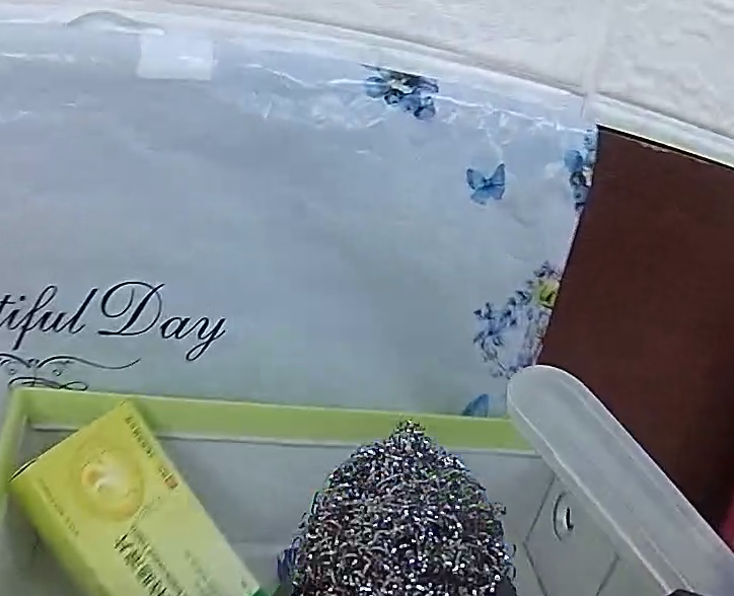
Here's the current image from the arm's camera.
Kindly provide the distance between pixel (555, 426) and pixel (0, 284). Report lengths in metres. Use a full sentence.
The distance separating pixel (555, 426) and pixel (0, 284) is roughly 0.236 m.
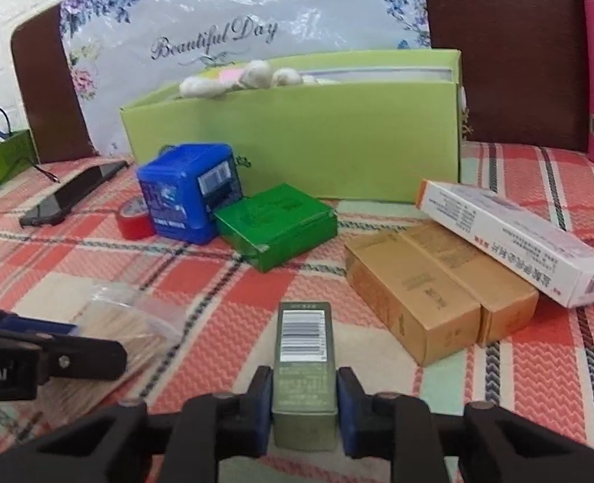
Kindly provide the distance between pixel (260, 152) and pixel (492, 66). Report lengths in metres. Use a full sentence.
The distance separating pixel (260, 152) and pixel (492, 66) is roughly 0.247 m.
